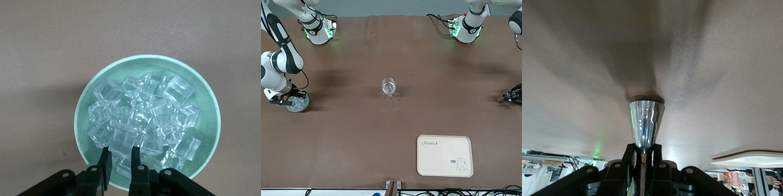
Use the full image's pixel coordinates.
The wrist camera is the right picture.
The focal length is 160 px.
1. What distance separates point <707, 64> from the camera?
4.1 in
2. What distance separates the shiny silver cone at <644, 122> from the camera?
5.6 in
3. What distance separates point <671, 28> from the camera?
3.2 in
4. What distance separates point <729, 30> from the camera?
3.1 in
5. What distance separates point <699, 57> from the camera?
3.9 in
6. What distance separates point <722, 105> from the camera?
6.3 in
